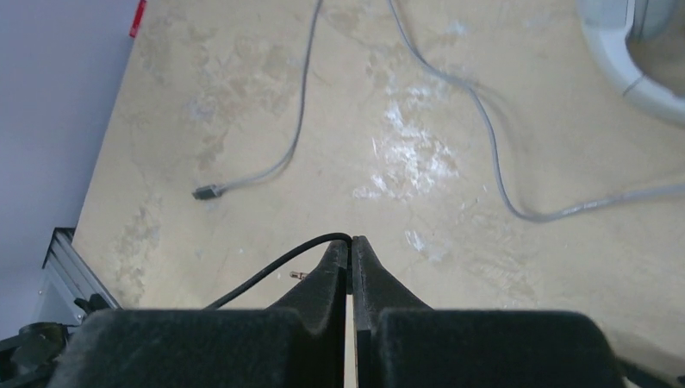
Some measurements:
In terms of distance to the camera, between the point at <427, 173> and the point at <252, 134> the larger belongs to the point at <252, 134>.
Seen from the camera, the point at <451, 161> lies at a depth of thirty-six centimetres.
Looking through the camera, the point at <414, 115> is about thirty-eight centimetres away.
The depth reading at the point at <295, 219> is forty-five centimetres.
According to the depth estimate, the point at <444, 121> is thirty-seven centimetres from the camera.
